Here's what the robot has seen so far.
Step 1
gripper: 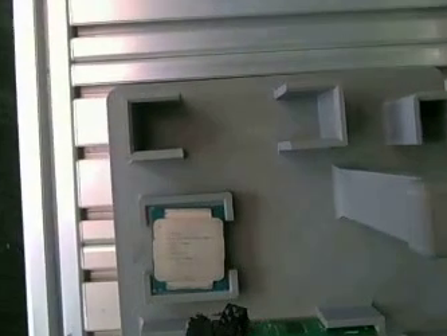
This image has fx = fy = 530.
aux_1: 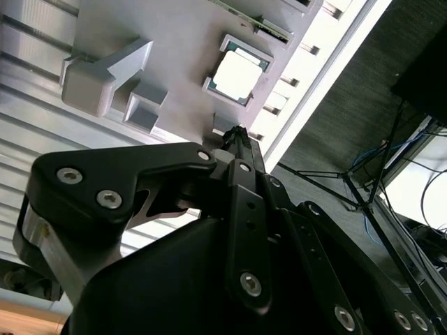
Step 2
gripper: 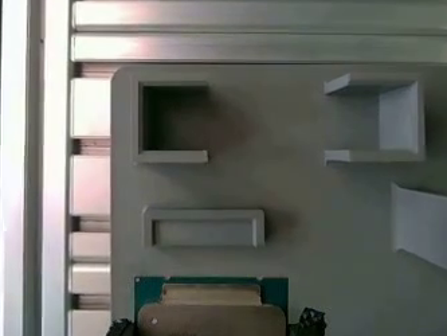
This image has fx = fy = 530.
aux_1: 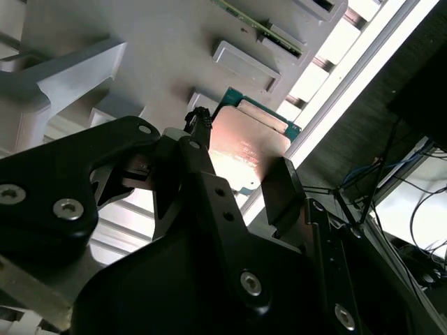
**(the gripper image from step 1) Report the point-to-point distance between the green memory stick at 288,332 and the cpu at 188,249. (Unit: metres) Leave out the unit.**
0.079

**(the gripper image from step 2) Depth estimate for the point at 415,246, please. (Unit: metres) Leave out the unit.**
0.256

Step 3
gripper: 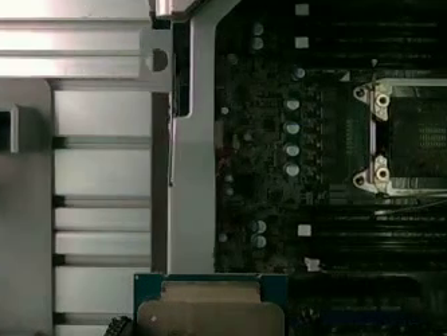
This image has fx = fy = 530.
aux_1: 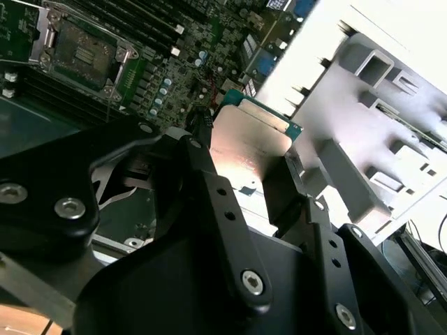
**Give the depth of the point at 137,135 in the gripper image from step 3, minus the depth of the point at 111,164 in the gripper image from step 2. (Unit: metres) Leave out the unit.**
0.091

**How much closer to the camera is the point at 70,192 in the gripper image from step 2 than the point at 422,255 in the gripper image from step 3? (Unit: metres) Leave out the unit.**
0.082

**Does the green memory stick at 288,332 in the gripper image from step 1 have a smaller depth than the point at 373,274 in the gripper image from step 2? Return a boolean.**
false

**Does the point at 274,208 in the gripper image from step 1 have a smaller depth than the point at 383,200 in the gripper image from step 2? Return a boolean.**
false

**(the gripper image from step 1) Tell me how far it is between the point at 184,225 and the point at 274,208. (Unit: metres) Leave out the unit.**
0.060

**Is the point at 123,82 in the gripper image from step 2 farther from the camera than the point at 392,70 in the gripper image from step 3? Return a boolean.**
false

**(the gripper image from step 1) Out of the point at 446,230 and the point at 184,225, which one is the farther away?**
point at 184,225

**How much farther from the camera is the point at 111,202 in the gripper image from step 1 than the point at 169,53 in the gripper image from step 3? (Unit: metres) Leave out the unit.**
0.141

